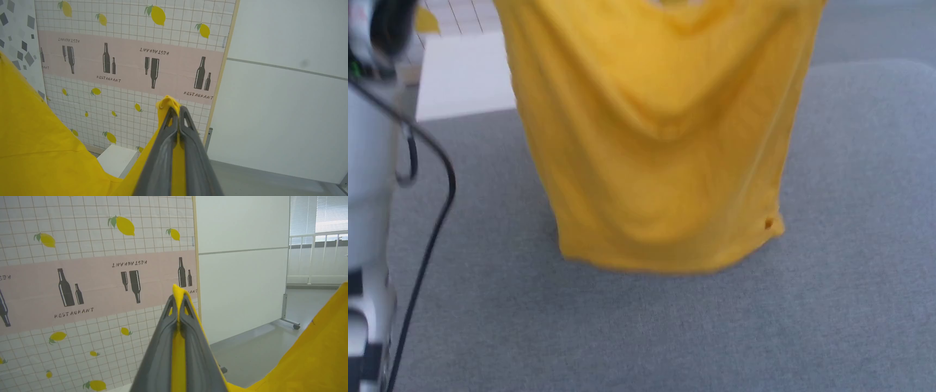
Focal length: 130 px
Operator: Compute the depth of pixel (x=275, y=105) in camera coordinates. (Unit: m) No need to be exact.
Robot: roughly 0.89 m
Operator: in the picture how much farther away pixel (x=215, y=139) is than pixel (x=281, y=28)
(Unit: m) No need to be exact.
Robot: roughly 0.29 m
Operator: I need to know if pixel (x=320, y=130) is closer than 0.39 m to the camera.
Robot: no
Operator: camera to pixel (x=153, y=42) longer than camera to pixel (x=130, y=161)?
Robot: no
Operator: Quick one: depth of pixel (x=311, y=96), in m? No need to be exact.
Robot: roughly 0.83 m
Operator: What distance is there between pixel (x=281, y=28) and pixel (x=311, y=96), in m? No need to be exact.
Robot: roughly 0.47 m
